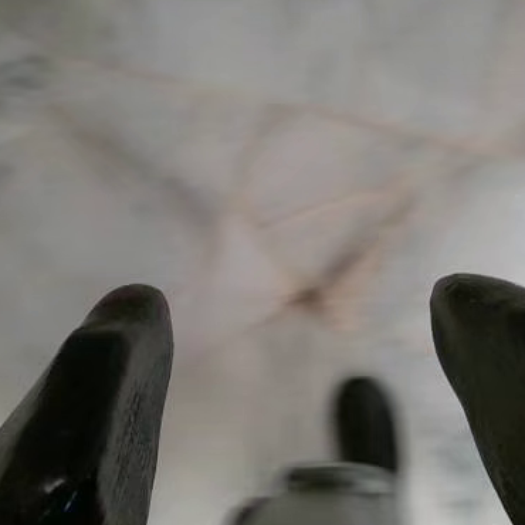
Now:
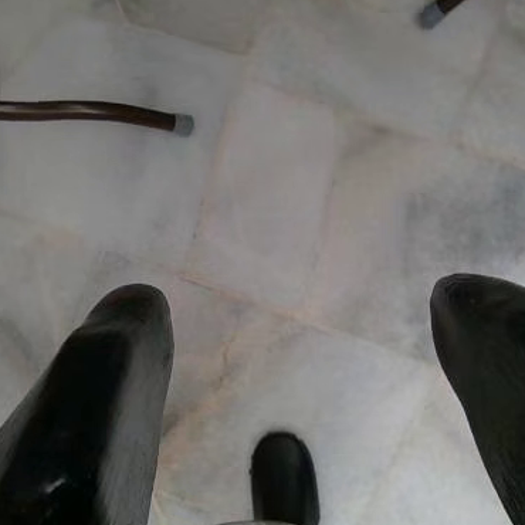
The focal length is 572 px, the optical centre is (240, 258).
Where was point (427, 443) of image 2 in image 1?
out of view
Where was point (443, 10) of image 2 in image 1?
out of view
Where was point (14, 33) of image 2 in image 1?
out of view
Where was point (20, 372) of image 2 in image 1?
[191, 224]
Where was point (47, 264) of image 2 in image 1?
[209, 121]
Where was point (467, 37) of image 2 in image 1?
out of view
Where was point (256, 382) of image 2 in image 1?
[435, 212]
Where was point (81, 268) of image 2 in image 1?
[244, 121]
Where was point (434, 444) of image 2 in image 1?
out of view
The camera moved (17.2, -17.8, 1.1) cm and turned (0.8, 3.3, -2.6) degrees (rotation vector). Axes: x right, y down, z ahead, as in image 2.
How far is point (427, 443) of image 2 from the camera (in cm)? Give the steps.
In image 1: out of view, so can't triangulate
Estimated depth: about 62.6 cm
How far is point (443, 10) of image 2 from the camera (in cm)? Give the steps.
In image 1: out of view, so can't triangulate
Estimated depth: about 68.3 cm
